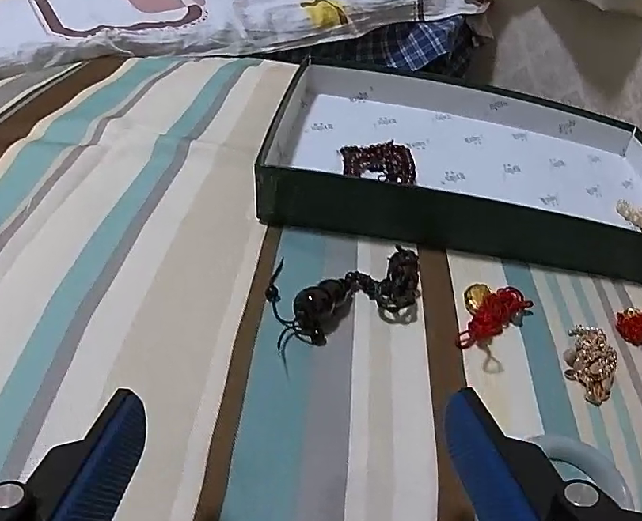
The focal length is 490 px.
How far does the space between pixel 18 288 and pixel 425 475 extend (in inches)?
7.97

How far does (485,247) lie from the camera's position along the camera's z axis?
0.260m

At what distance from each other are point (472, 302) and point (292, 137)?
0.188 metres

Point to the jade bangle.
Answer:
(598, 462)

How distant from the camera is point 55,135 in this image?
328 mm

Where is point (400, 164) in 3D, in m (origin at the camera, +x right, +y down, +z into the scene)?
(0.052, -0.062, 0.308)

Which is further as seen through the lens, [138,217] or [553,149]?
[553,149]

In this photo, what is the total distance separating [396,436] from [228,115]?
28.6 cm

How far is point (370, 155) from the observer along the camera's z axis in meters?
0.318

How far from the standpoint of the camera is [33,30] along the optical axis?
511mm

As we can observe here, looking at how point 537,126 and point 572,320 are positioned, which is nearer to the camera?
point 572,320

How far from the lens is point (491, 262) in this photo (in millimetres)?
261

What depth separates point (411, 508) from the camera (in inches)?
5.91

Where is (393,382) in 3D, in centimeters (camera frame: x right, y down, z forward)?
(3.0, 4.9, 19.2)

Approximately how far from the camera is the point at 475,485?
0.307 feet

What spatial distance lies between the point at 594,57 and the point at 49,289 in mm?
1055

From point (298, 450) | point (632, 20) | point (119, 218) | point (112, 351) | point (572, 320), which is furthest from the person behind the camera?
point (632, 20)

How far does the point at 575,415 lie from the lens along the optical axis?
186 millimetres
